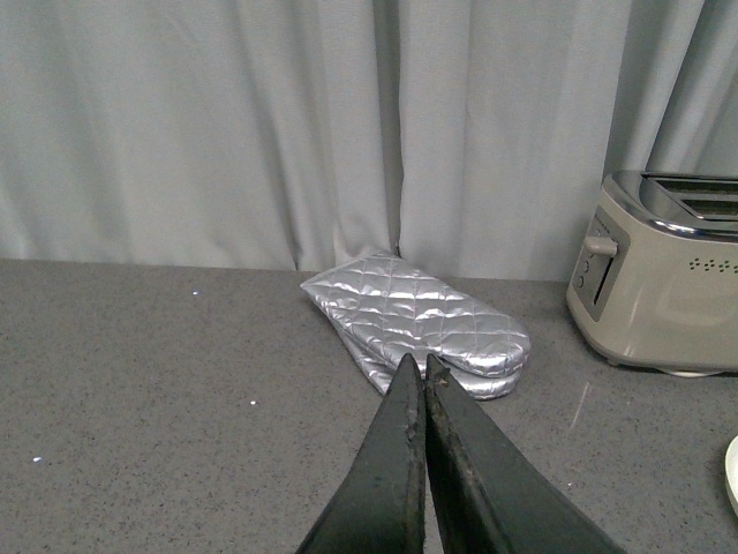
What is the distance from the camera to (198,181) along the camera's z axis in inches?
24.49

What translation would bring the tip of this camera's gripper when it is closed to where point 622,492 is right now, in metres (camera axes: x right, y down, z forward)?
(0.209, 0.162, 0.292)

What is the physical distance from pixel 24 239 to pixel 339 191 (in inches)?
18.88

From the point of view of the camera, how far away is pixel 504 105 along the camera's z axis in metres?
0.553

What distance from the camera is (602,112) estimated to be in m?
0.535

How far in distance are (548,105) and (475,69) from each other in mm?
97

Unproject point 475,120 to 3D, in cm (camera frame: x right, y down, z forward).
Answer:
(13.2, -20.1, 56.6)

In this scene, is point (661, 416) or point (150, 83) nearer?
point (661, 416)

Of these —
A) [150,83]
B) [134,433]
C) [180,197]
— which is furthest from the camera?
[180,197]

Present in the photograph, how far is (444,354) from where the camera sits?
1.605ft

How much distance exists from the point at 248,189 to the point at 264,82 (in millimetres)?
138

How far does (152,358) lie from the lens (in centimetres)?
51.8

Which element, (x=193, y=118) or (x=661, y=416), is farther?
(x=193, y=118)

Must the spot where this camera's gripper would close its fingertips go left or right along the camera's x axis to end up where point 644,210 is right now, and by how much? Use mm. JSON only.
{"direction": "right", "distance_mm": 263}

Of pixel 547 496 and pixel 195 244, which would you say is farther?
pixel 195 244

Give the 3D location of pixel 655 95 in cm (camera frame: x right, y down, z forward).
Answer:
(33.5, -22.0, 53.2)

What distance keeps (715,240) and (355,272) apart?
0.389 meters

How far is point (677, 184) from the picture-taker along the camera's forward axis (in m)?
0.535

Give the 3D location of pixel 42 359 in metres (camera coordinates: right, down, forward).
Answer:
(-0.366, 0.085, 0.511)

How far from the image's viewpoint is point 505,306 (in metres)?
0.627

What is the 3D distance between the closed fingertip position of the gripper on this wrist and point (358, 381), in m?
0.408

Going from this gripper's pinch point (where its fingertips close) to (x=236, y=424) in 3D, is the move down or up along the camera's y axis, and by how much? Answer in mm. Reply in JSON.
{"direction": "down", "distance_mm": 117}

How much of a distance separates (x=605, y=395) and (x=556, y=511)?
0.499 meters

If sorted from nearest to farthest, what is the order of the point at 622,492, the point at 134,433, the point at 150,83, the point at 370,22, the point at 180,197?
the point at 622,492
the point at 134,433
the point at 370,22
the point at 150,83
the point at 180,197

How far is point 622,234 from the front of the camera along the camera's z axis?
47.2 centimetres

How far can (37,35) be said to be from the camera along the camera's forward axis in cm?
53.2

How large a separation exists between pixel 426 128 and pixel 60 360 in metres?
0.495
